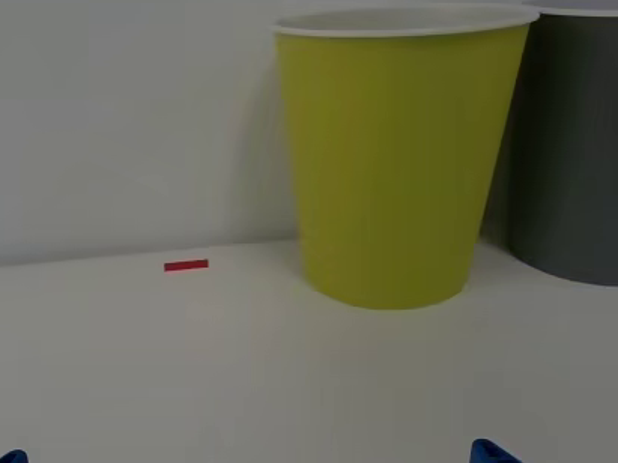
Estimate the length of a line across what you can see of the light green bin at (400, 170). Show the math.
Actual span ≈ 27.8 cm
Opposite edges: (406, 9), (406, 308)
Apparent span = 308 - 9 = 299 px
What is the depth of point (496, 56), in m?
0.409
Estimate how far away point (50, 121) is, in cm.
57.5
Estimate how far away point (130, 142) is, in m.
0.594
